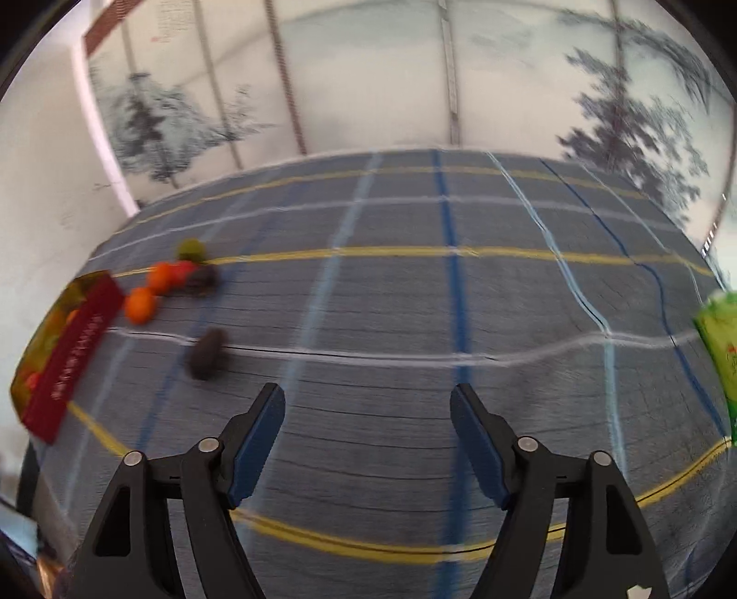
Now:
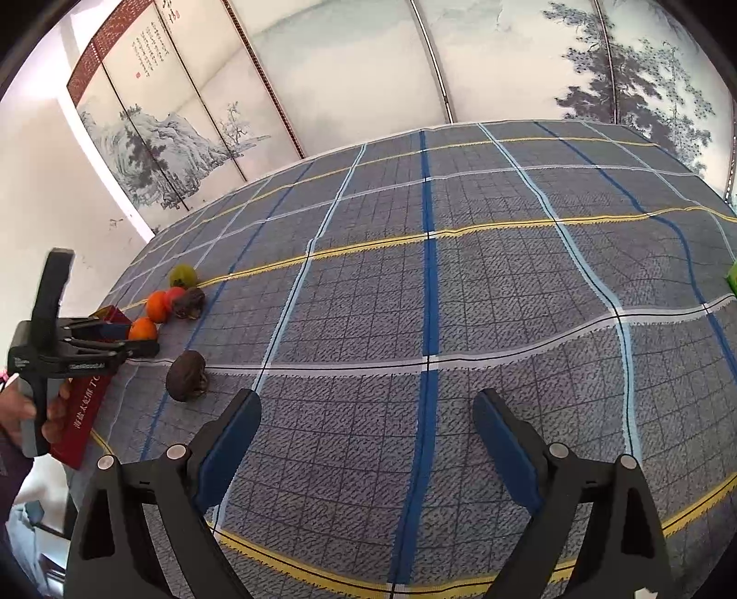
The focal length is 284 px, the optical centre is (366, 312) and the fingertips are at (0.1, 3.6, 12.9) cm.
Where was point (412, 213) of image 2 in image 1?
[433, 228]
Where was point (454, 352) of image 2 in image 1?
[481, 351]
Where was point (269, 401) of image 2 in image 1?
[307, 384]
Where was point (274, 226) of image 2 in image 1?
[290, 216]
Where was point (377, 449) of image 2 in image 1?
[422, 429]
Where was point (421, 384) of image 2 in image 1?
[456, 375]
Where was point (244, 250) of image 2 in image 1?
[260, 235]
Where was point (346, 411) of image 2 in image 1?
[390, 396]
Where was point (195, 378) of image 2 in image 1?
[215, 357]
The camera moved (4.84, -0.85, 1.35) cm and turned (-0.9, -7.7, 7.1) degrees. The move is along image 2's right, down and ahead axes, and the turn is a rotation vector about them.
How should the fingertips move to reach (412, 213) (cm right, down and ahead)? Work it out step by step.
In image 1: (433, 228)
Lens distortion: small
Without the rotation = (433, 228) rotated by (0.9, 7.7, -7.1) degrees = (463, 209)
Parallax in x = 463 − 412 = 51 px
Pixels from centre = 463 − 366 = 97 px
Depth = (focal length × move right − pixels from centre × move ahead) / parallax = (284 × 4.84 − 97 × 1.35) / 51 = (1374.56 − 130.95) / 51 = 1243.61 / 51 = 24.4 cm
Right of the camera ≈ 4.1 cm
Down from the camera ≈ -8.9 cm
Offset = (right, down, depth) − fingertips = (4.1, -8.9, 24.4) − (0.1, 3.6, 12.9) = (4.0, -12.5, 11.5) cm
Is that point where the fingertips would close? no
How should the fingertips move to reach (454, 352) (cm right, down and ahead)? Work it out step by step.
In image 1: (481, 351)
Lens distortion: too large to triangulate
Depth by eye ≈ 13.6 cm
Right of the camera ≈ 4.4 cm
Down from the camera ≈ 2.0 cm
Offset = (right, down, depth) − fingertips = (4.4, 2.0, 13.6) − (0.1, 3.6, 12.9) = (4.3, -1.6, 0.7) cm
Is that point where the fingertips would close? maybe
